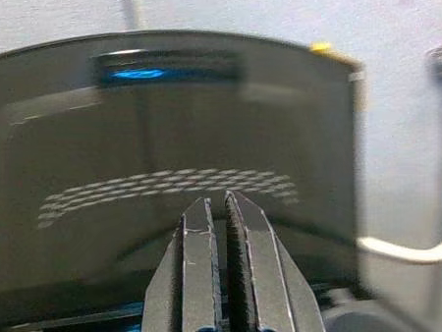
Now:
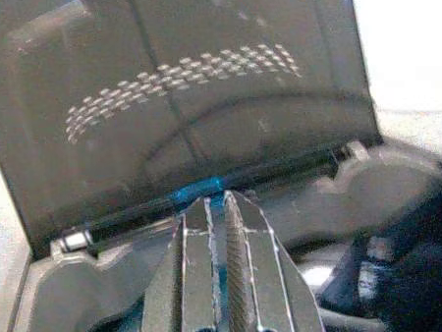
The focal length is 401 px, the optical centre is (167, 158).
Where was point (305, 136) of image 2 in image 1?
hidden
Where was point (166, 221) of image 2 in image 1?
out of view
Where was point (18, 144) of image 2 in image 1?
out of view
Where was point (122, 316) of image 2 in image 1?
out of view
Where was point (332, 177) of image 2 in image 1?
hidden
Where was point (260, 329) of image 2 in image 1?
on the gripper
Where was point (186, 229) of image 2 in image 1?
on the gripper
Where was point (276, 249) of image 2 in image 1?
on the gripper
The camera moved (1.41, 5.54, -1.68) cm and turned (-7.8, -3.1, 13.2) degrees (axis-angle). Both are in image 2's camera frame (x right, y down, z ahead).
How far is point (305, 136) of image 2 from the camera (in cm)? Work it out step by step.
Match in image 1: hidden, so can't triangulate
Depth ≈ 47.8 cm
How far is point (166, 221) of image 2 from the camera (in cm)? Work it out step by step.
Match in image 1: out of view, so can't triangulate
Depth ≈ 45.1 cm
